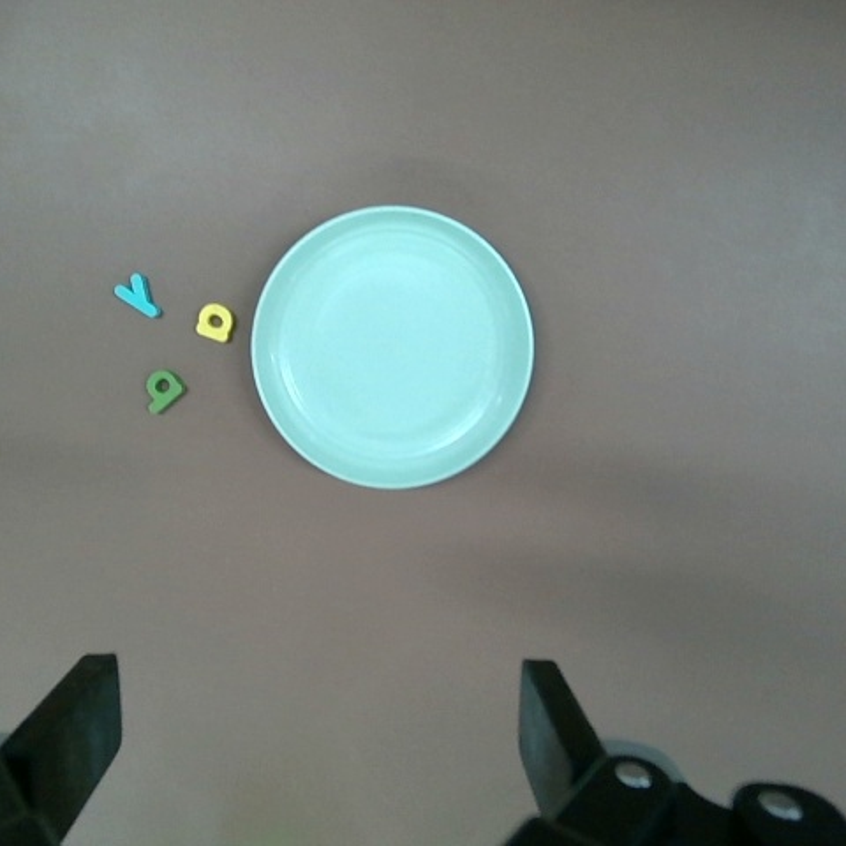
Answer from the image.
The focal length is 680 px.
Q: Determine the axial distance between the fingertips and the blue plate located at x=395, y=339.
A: 34.7 centimetres forward.
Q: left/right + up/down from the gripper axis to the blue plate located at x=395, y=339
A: It's 3.2 centimetres right and 8.3 centimetres up.
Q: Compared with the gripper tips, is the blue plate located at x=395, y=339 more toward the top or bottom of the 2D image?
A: The blue plate located at x=395, y=339 is nearer the top of the 2D image than the gripper tips.
